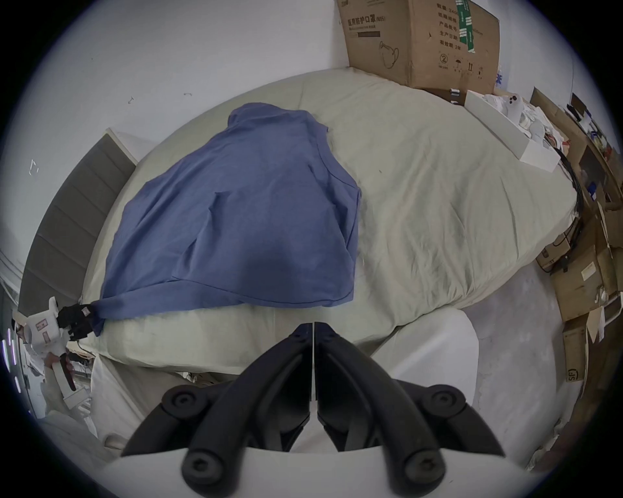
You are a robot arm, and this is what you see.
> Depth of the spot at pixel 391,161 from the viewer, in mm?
Depth: 234mm.
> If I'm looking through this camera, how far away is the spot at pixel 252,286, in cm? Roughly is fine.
Looks like 19cm.
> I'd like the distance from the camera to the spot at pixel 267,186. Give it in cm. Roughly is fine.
Somewhere near 26cm.
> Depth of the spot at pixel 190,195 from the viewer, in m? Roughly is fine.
Maybe 0.31m.
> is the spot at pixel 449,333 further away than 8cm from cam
yes
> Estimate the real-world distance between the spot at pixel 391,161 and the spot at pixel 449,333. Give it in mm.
The distance is about 232mm.
